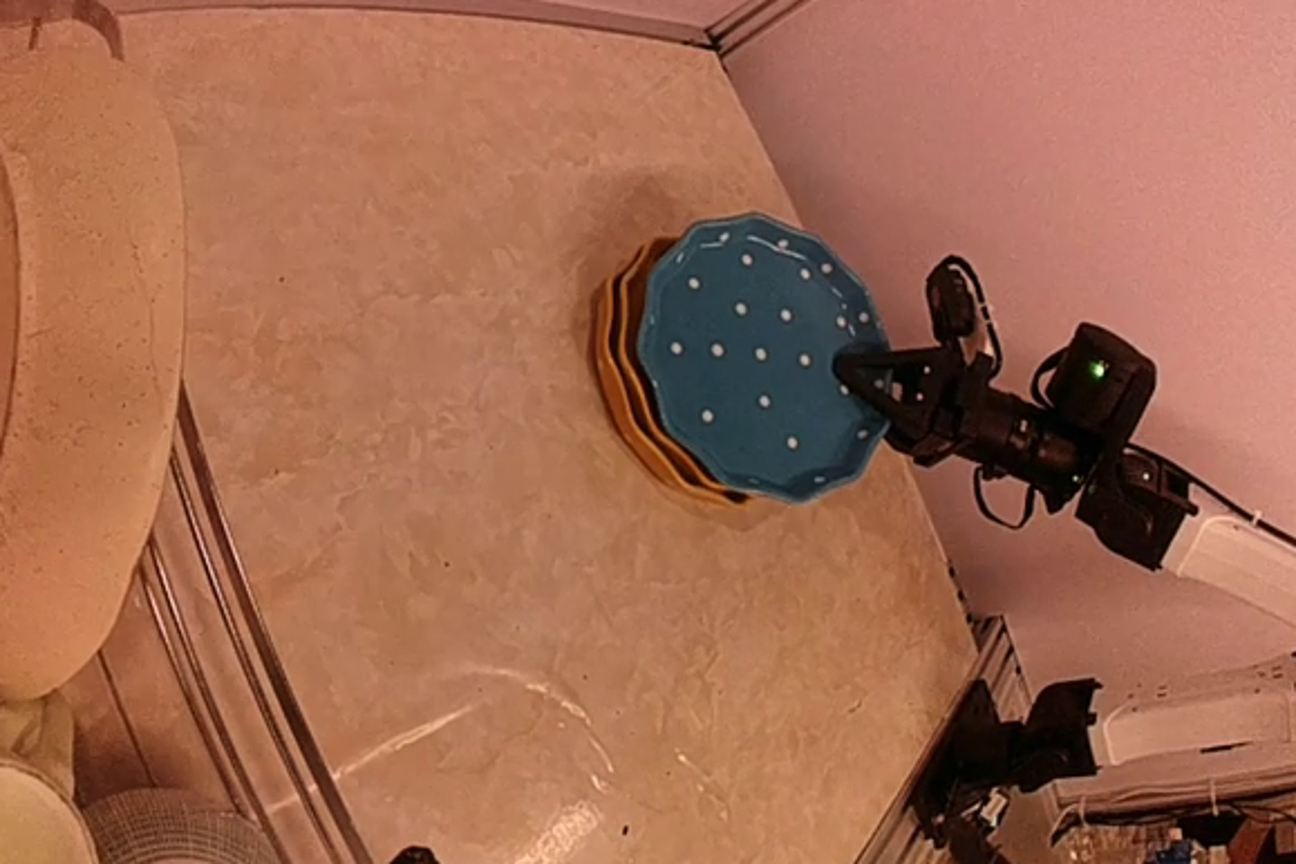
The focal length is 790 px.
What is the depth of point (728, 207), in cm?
66.7
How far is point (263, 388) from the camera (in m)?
0.33
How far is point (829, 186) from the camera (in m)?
0.80
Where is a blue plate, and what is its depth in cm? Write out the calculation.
Pixel: (753, 305)
Edges: (664, 257), (867, 460)
Size in pixels = sqrt((867 - 664)^2 + (460 - 257)^2) = 287 px
Actual size ≈ 19.4 cm
Depth = focal length * actual size / size in pixels = 790 * 19.4 / 287 = 53.4 cm
